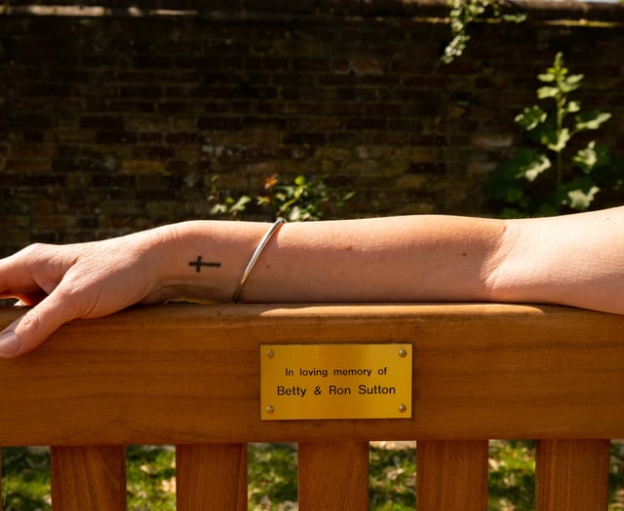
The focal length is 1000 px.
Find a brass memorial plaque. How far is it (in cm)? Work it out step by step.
Location: (336, 381)
Edge pixels: (260, 383), (410, 381)
Apparent span = sqrt((410 - 260)**2 + (383 - 381)**2) = 150 px
Real span ~ 10.0 cm
Distance from the camera = focal length * real span / apparent span = 1000 * 10.0 / 150 = 66.7 cm
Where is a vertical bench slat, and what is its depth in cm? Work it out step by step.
Location: (333, 476)
Edge pixels: (298, 479), (368, 473)
Apparent span = sqrt((368 - 298)**2 + (479 - 473)**2) = 70 px
Real span ~ 4.8 cm
Distance from the camera = focal length * real span / apparent span = 1000 * 4.8 / 70 = 68.6 cm
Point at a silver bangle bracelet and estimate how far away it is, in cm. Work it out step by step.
Location: (256, 257)
Edge pixels: (232, 301), (279, 218)
Apparent span = sqrt((279 - 232)**2 + (301 - 218)**2) = 95 px
Real span ~ 6.6 cm
Distance from the camera = focal length * real span / apparent span = 1000 * 6.6 / 95 = 69.5 cm
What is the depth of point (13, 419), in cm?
66.9
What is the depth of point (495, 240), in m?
0.707
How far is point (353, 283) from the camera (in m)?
0.697
